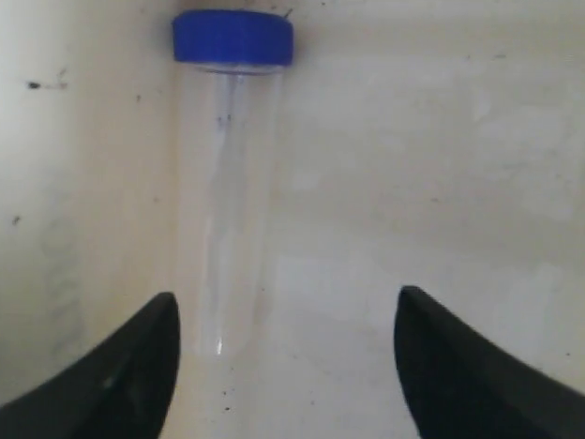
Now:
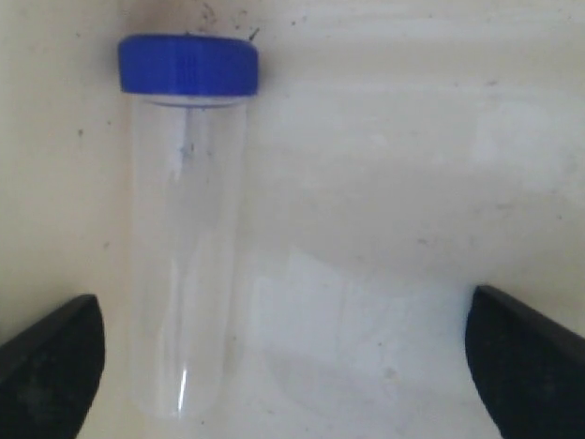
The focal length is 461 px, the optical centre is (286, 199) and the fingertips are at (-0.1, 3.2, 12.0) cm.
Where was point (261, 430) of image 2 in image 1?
[285, 373]
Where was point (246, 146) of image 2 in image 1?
[279, 114]
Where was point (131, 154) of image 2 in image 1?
[179, 119]
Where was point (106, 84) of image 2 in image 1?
[162, 55]
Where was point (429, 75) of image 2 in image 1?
[442, 50]
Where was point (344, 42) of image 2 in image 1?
[368, 20]
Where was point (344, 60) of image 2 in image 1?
[368, 36]
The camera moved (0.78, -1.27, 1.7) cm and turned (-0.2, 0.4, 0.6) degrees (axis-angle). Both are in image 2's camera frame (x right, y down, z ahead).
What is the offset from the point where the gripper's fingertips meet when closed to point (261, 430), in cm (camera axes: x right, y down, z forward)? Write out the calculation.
In image 1: (285, 373)
Lens distortion: small
Without the rotation = (285, 373) rotated by (0.2, -0.4, -0.6) degrees = (284, 371)
Shift in y = 371 − 430 = -59 px
Pixels from centre = 371 − 199 = 172 px
Depth = (focal length × move down − pixels from centre × move ahead) ÷ shift = (461 × (-1.27) − 172 × 1.7) ÷ (-59) = (-585.47 − 292.4) ÷ (-59) = -877.87 ÷ (-59) = 14.9 cm
Right of the camera = (x − centre x) × depth ÷ focal length = (261 − 286) × 14.9 ÷ 461 = -0.8 cm
Down from the camera = (y − centre y) × depth ÷ focal length = (430 − 199) × 14.9 ÷ 461 = 7.5 cm
Offset = (right, down, depth) − fingertips = (-0.8, 7.5, 14.9) − (-0.1, 3.2, 12.0) = (-0.7, 4.3, 2.9) cm
Between the fingers? no
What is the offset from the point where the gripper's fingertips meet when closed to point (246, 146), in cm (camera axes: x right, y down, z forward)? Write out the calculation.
In image 1: (279, 114)
Lens distortion: small
Without the rotation = (279, 114) rotated by (0.2, -0.4, -0.6) degrees = (275, 112)
Shift in y = 112 − 146 = -34 px
Pixels from centre = 112 − 199 = -87 px
Depth = (focal length × move down − pixels from centre × move ahead) ÷ shift = (461 × (-1.27) − (-87) × 1.7) ÷ (-34) = (-585.47 − (-147.9)) ÷ (-34) = -437.57 ÷ (-34) = 12.9 cm
Right of the camera = (x − centre x) × depth ÷ focal length = (246 − 286) × 12.9 ÷ 461 = -1.1 cm
Down from the camera = (y − centre y) × depth ÷ focal length = (146 − 199) × 12.9 ÷ 461 = -1.5 cm
Offset = (right, down, depth) − fingertips = (-1.1, -1.5, 12.9) − (-0.1, 3.2, 12.0) = (-1.0, -4.7, 0.9) cm
Between the fingers? no
